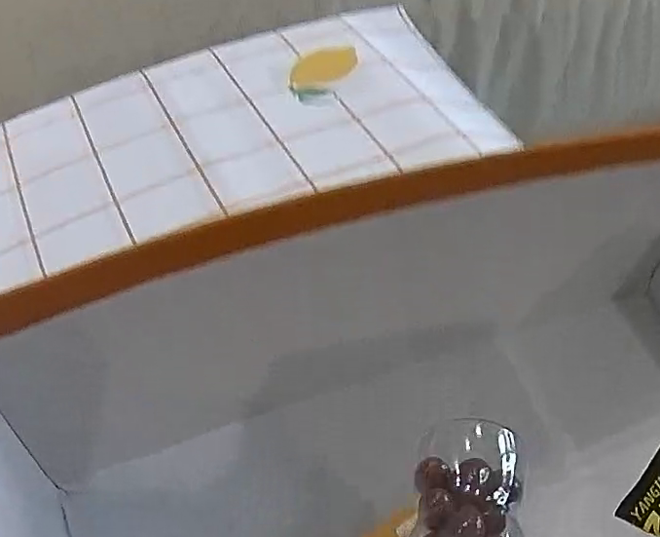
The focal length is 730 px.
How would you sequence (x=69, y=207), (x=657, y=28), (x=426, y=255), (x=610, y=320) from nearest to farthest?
1. (x=426, y=255)
2. (x=610, y=320)
3. (x=69, y=207)
4. (x=657, y=28)

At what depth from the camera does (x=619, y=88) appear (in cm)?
72.6

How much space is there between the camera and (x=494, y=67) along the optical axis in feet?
2.133

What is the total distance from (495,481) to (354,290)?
0.117 meters

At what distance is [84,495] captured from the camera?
27.1 centimetres

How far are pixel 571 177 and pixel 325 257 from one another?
9.3 centimetres

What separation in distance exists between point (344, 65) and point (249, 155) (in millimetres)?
108

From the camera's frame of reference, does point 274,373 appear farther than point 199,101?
No

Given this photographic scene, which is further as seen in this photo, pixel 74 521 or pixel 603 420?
pixel 603 420

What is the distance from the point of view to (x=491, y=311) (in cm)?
30.0

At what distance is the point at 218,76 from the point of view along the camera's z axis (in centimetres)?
46.4

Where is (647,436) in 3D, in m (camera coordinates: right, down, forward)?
(0.138, 0.071, 0.289)

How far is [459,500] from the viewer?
142mm

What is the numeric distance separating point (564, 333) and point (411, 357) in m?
0.075

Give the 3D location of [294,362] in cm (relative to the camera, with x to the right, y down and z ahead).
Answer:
(-1.4, 3.5, 27.3)

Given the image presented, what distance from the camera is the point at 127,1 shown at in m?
0.532

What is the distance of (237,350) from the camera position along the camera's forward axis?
253 millimetres

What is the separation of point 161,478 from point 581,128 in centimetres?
61.4

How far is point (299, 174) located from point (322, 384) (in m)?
0.144

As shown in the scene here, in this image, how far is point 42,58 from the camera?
1.618 ft

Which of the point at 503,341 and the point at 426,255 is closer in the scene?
the point at 426,255

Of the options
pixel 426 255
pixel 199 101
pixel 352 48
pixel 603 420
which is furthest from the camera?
pixel 352 48

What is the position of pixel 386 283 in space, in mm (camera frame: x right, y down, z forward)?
(20, 5, 258)
